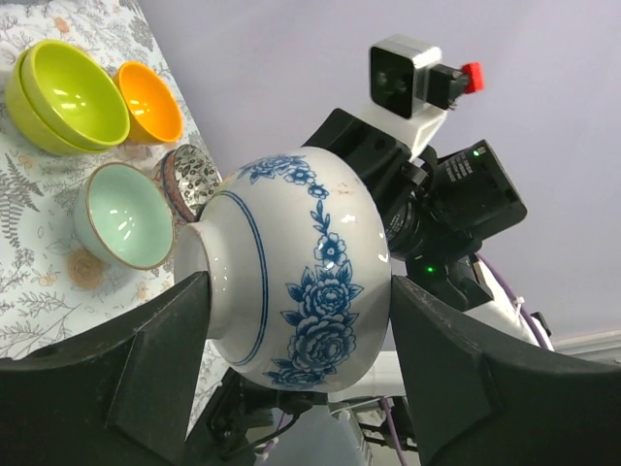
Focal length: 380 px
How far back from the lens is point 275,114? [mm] 709 millimetres from the camera.
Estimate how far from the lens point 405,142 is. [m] 0.243 metres.
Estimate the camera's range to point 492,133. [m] Depth: 0.646 metres.
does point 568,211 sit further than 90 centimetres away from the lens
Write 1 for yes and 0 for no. 0
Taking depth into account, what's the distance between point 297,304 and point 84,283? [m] Around 0.349 metres, point to point.
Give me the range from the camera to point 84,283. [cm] Around 39.6 centimetres.
